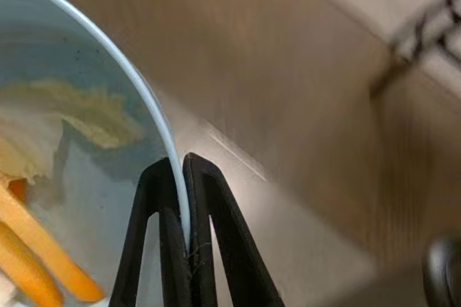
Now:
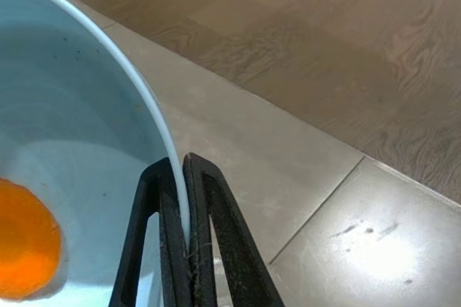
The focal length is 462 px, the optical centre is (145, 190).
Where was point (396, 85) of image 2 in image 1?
[234, 65]
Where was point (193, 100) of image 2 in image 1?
hidden
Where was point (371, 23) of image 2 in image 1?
[222, 1]
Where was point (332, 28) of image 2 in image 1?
out of view
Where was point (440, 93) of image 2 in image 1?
[266, 79]
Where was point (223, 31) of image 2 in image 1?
out of view
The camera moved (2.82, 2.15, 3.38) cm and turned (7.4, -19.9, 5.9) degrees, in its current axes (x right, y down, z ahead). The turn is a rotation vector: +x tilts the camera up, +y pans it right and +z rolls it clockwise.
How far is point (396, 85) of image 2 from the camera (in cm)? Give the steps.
In image 1: (234, 65)
Lens distortion: small
With the camera's turn undone = (234, 65) rotated by (-7.4, 19.9, -5.9) degrees = (402, 97)
Shift in y = 97 - 85 = 12 px
Pixels from centre = 97 - 190 = -93 px
Depth = (focal length * move down - pixels from centre * move ahead) / shift = (462 * 2.15 - (-93) * 3.38) / 12 = (993.3 - (-314.34)) / 12 = 1307.64 / 12 = 109.0 cm
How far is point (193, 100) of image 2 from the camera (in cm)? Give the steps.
In image 1: hidden, so can't triangulate
Estimated depth ~ 92.8 cm
